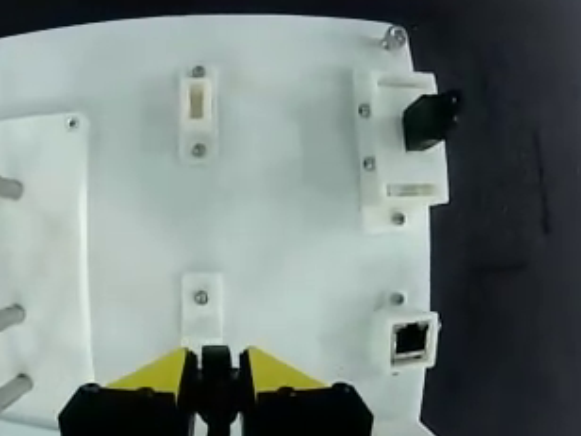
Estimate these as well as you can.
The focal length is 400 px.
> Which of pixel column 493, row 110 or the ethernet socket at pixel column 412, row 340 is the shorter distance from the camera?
ethernet socket at pixel column 412, row 340
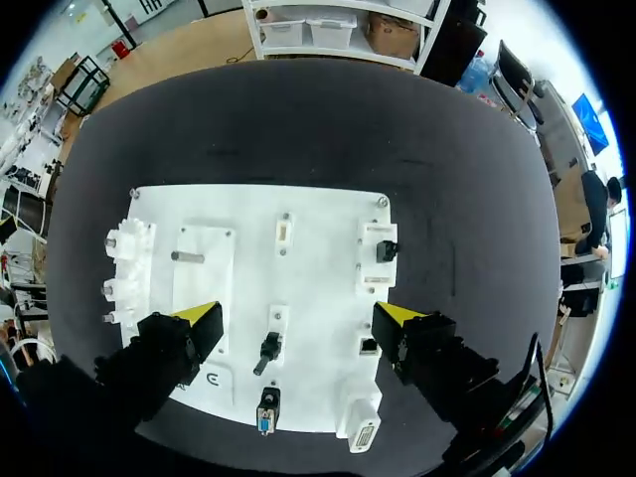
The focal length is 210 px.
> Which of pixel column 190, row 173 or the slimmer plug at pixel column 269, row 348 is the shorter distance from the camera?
slimmer plug at pixel column 269, row 348
